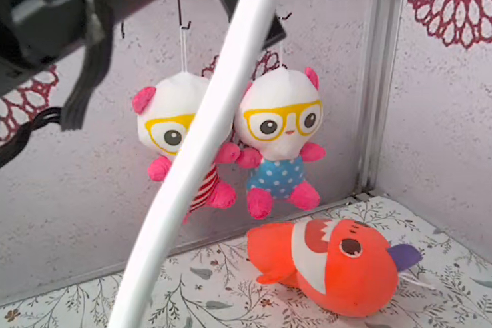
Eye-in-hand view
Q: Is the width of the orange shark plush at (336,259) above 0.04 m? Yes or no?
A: yes
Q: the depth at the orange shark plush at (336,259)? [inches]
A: 18.7 in
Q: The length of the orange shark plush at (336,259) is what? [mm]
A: 187 mm
